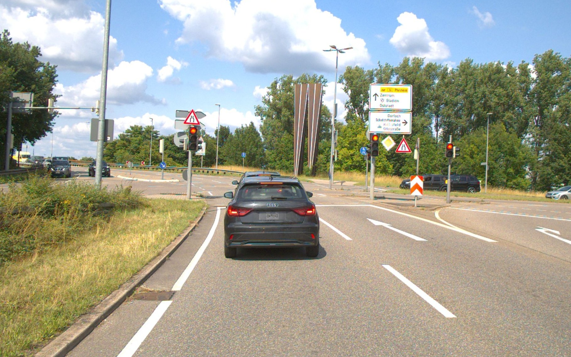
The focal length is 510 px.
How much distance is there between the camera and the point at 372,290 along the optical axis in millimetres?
6604

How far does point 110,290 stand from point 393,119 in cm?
2237

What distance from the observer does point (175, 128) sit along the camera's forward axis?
2492cm

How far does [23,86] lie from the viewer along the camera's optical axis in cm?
4490

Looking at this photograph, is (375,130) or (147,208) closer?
(147,208)

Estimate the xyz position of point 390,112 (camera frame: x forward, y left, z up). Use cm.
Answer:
(2660, -554, 331)

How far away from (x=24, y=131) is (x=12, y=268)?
61646mm

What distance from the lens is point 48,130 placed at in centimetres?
5984

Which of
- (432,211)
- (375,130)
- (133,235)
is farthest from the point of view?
(375,130)

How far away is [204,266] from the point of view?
8.28 meters

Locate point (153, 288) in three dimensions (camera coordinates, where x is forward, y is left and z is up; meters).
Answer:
(6.72, 1.75, -1.39)

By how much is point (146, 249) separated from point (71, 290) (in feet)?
10.2

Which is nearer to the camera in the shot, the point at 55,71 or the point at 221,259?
the point at 221,259

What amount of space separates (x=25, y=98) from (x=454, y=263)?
3998 cm

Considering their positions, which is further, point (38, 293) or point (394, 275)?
point (394, 275)

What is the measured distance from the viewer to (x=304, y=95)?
222 ft

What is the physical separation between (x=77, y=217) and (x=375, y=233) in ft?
22.5

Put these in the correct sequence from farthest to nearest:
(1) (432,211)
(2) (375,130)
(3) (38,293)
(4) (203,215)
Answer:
(2) (375,130), (1) (432,211), (4) (203,215), (3) (38,293)

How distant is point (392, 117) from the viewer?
2655 centimetres

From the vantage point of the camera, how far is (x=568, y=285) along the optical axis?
23.7 feet

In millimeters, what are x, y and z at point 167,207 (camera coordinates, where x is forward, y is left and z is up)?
(17865, 4148, -969)

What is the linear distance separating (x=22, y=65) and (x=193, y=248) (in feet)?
139

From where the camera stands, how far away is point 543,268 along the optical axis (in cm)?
855
